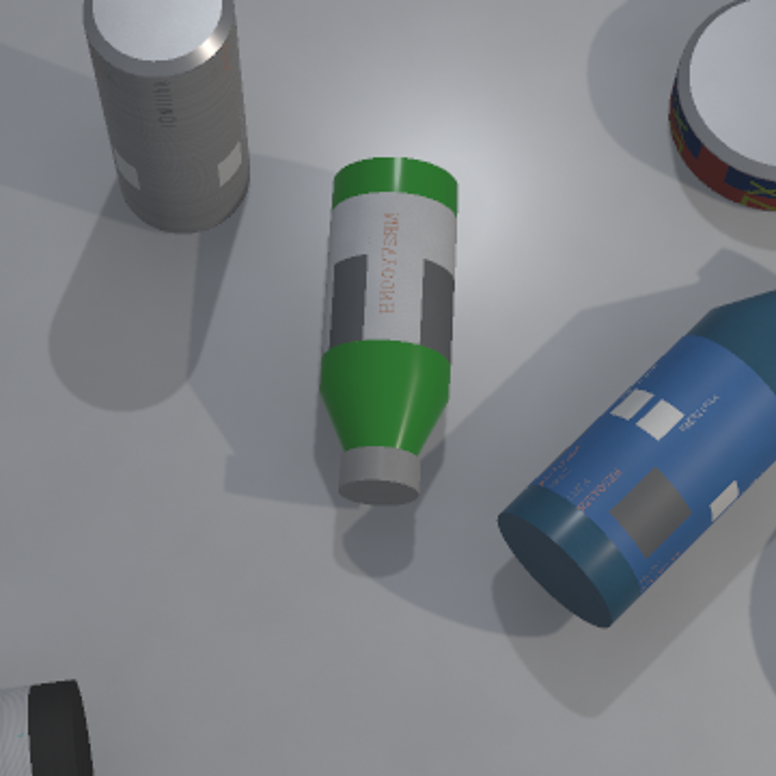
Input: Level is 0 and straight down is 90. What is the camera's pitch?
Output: 69 degrees
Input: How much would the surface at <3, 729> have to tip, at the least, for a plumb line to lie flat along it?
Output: 70 degrees
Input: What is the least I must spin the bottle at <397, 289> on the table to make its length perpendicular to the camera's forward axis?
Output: 87 degrees
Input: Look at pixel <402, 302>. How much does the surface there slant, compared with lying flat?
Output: 12 degrees
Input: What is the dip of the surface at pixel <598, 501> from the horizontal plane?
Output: 5 degrees
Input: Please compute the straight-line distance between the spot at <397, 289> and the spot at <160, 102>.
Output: 11.4cm
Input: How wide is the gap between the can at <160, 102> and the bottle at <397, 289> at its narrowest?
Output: 3.5cm
